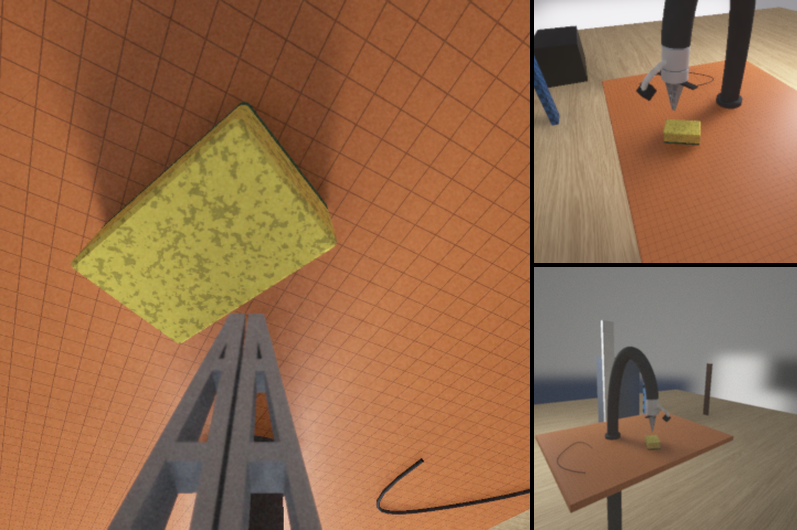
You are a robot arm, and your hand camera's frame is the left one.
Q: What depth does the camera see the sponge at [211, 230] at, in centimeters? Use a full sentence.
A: Seen from the camera, the sponge at [211, 230] lies at a depth of 14.4 centimeters.
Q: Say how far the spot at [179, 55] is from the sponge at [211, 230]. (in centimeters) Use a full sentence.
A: The spot at [179, 55] and the sponge at [211, 230] are 7.2 centimeters apart.
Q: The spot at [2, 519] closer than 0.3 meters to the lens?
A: no
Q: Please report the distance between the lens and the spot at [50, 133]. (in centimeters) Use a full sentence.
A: The camera is separated from the spot at [50, 133] by 16.2 centimeters.
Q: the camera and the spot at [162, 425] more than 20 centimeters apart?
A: yes
